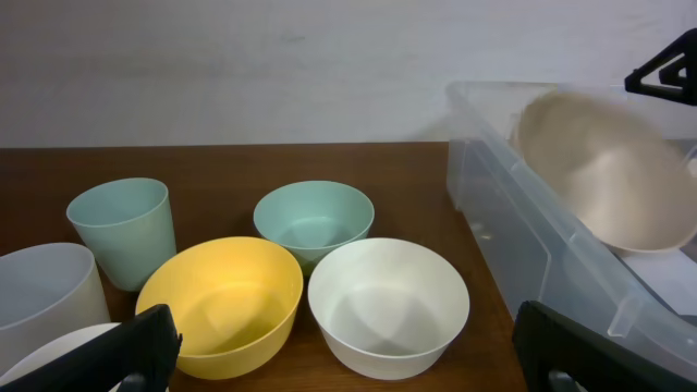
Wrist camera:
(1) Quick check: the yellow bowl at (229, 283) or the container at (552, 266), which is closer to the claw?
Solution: The container
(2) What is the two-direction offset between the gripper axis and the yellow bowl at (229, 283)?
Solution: Left: 10.9 cm, then down: 14.0 cm
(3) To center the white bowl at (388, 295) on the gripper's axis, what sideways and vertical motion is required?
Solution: Right: 3.5 cm, then down: 14.7 cm
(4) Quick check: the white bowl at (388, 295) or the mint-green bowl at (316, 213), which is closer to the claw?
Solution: The white bowl
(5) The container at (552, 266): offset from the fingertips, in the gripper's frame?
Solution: Right: 13.0 cm, then down: 6.6 cm, then forward: 11.1 cm
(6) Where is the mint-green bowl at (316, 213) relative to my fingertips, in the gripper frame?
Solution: Left: 3.9 cm, then down: 12.9 cm, then forward: 29.4 cm
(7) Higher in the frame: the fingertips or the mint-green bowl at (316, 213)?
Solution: The mint-green bowl at (316, 213)
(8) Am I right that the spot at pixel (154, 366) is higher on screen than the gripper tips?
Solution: No
